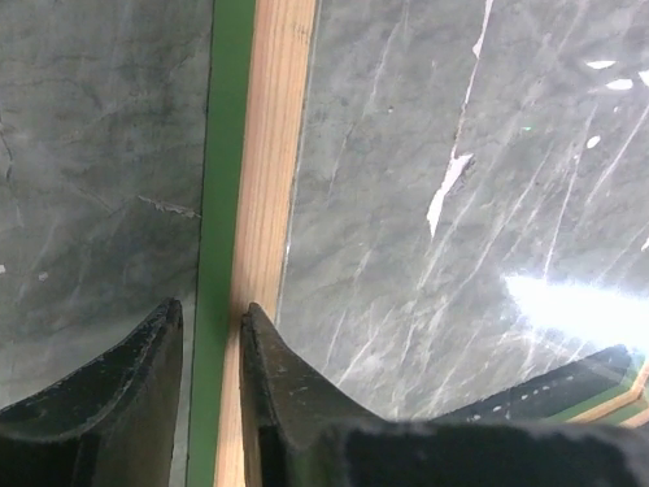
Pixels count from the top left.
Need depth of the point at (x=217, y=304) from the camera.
16.1 cm
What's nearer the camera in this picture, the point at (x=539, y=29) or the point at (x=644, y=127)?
the point at (x=539, y=29)
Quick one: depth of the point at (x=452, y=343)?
26.1 cm
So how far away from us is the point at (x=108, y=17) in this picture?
11.6 cm
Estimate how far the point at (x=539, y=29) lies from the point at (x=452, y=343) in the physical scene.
13.2 cm
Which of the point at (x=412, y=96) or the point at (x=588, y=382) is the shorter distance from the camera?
the point at (x=412, y=96)
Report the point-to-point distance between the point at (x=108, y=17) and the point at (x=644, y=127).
24.5 cm
